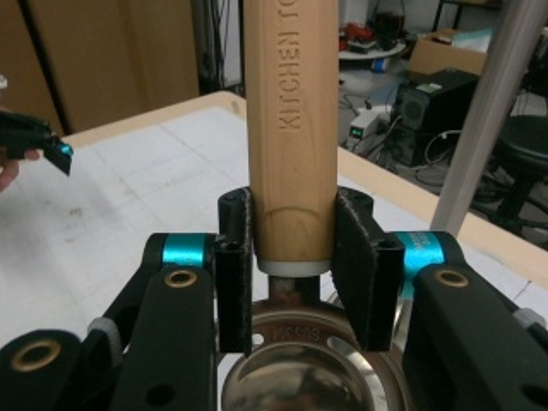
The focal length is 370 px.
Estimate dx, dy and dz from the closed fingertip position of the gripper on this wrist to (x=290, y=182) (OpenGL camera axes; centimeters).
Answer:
(0.2, 1.2, 1.5)

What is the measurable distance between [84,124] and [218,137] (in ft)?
4.766

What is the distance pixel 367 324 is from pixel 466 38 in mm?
3002

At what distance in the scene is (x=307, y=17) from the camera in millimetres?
89

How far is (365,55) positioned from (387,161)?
4.097 feet

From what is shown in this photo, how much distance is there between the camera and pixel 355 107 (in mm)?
2266

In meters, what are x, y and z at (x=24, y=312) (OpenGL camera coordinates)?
(-0.245, -0.105, -0.350)

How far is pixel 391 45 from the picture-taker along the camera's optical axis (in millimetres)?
2771

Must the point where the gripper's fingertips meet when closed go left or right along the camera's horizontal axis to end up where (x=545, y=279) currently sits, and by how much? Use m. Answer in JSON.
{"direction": "right", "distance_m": 0.277}

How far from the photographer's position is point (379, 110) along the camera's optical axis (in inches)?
75.30

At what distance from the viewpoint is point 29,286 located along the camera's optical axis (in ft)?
1.232

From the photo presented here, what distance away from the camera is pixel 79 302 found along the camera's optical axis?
36.4cm

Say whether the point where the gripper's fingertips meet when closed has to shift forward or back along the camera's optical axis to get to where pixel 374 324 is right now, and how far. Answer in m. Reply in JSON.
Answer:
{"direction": "back", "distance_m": 0.033}

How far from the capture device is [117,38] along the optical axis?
171.2cm

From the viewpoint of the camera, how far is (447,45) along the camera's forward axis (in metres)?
2.516

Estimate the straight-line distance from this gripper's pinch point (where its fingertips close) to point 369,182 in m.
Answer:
0.453

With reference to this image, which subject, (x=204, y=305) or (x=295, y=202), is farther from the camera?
(x=295, y=202)

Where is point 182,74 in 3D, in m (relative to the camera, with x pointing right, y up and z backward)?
(-0.504, 0.720, -2.014)

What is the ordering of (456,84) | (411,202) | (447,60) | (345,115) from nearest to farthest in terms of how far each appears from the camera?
(411,202), (456,84), (345,115), (447,60)

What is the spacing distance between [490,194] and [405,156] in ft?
1.233

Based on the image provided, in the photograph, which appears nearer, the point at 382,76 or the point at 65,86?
the point at 65,86

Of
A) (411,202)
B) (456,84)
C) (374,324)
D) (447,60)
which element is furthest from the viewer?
(447,60)

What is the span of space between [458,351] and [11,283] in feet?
1.476

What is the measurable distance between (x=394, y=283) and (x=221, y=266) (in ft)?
0.114

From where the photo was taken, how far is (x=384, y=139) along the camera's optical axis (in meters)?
1.794

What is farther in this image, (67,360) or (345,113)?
(345,113)

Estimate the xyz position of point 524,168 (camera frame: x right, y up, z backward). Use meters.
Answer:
(0.682, 0.101, -1.047)
